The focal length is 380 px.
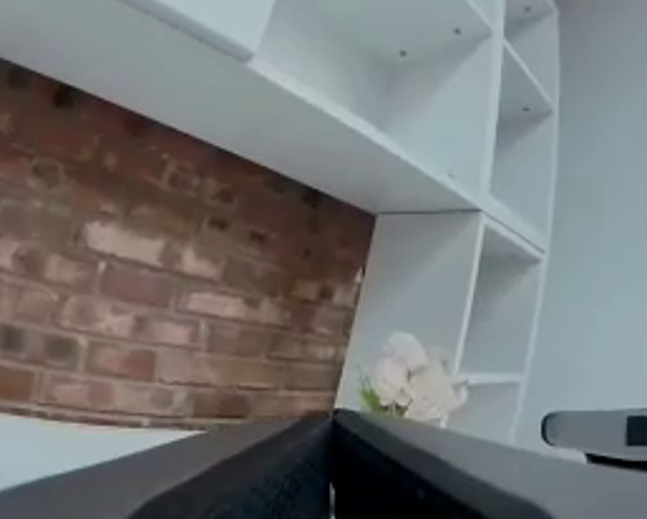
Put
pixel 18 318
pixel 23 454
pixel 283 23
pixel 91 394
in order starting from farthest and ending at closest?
pixel 283 23, pixel 91 394, pixel 18 318, pixel 23 454

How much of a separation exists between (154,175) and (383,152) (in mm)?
354

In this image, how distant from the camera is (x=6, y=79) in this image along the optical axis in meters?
0.40

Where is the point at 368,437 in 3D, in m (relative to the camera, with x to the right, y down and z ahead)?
(0.012, 0.046, 0.094)

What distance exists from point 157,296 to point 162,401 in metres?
0.18

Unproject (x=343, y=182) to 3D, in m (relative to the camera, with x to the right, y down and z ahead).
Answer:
(0.032, -0.120, 0.584)

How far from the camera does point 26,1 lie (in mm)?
236

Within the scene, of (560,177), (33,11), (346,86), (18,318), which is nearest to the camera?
(33,11)

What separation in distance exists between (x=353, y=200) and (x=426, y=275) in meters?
0.19

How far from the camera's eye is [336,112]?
365 millimetres

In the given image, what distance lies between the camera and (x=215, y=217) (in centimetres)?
61.8

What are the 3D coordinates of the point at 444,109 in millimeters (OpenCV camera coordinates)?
(216, -263, 625)

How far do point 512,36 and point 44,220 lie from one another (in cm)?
111.1

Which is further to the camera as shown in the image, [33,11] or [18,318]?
[18,318]

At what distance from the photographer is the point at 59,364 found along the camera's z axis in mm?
487

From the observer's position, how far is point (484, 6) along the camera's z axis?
59.3cm

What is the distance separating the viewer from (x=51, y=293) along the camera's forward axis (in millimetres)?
476

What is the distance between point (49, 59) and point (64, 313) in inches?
13.53

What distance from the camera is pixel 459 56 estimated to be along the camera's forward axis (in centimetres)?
61.7

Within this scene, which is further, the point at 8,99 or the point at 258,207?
the point at 258,207

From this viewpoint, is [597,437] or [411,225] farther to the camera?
[411,225]

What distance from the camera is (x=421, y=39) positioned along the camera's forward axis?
63.4cm

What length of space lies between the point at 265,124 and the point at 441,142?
33.6cm
